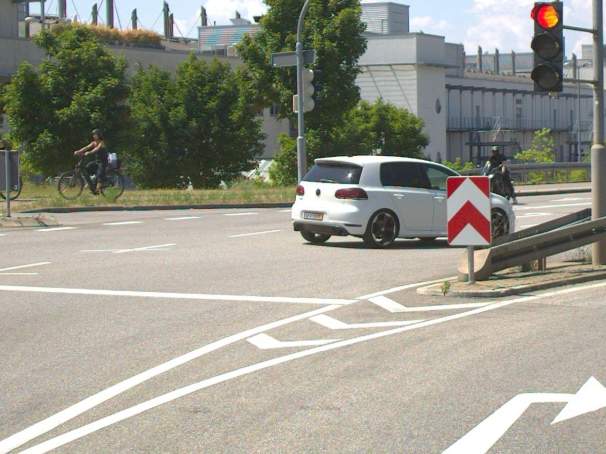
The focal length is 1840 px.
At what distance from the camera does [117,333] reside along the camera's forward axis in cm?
1495

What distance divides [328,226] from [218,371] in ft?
52.9

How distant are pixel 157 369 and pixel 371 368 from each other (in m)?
1.58

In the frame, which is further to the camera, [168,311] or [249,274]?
[249,274]

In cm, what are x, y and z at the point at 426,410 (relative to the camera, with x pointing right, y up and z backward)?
(75, -111, -1121)

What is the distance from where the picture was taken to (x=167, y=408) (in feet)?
36.1

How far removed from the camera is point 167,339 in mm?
14685

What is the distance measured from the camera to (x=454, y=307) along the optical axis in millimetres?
18294

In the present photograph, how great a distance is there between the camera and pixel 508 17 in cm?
2004

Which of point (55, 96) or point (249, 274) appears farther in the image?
point (55, 96)

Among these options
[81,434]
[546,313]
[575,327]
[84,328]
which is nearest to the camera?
[81,434]

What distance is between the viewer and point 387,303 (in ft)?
60.5

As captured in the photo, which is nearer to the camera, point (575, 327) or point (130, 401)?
point (130, 401)

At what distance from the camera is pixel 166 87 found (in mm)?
78984

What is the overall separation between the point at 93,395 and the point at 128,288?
26.8 ft

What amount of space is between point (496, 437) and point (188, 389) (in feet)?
7.90

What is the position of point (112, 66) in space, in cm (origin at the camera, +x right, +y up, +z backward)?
(-671, 561, -6467)

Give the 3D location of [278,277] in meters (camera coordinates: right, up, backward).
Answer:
(-0.29, -0.59, -21.75)

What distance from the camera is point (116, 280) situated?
2029 centimetres

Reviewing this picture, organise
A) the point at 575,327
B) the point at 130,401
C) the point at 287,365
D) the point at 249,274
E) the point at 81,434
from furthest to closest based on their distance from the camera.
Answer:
1. the point at 249,274
2. the point at 575,327
3. the point at 287,365
4. the point at 130,401
5. the point at 81,434

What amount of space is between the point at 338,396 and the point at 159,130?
53.8 m

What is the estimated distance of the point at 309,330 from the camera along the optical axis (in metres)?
15.8

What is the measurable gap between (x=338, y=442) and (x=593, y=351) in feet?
17.7
